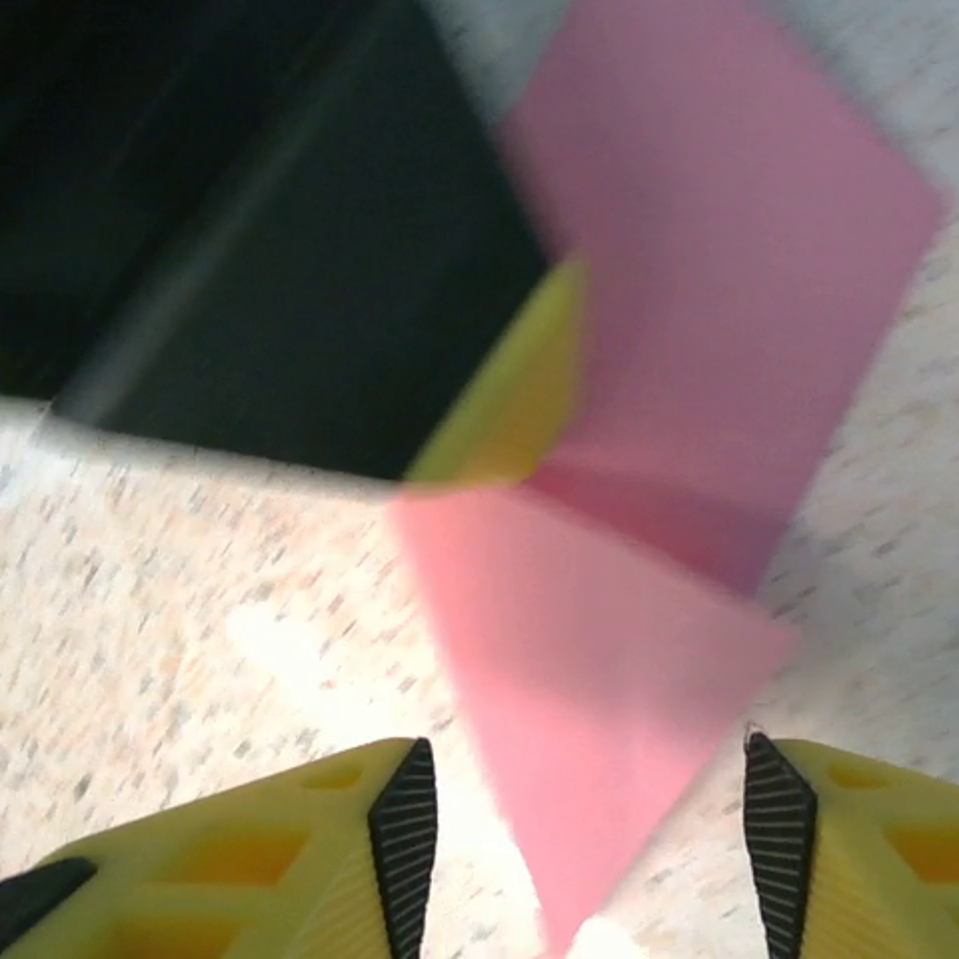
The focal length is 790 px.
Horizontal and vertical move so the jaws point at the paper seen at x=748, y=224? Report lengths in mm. Translate 37 millimeters right and 46 millimeters up.
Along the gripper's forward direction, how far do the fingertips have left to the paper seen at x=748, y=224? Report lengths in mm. 124 millimeters forward.
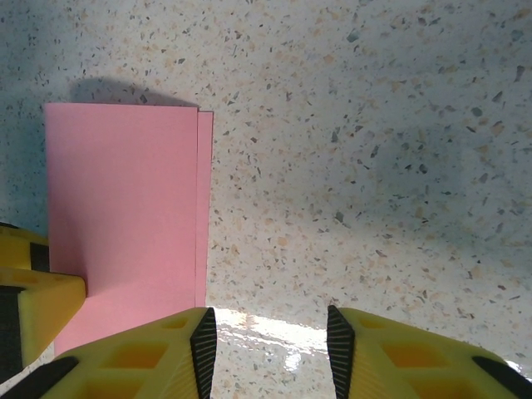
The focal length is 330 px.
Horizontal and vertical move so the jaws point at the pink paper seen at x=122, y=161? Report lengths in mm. Translate 75 millimeters left and 19 millimeters up.
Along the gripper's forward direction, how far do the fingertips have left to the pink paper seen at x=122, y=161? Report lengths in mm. 87 millimeters forward.
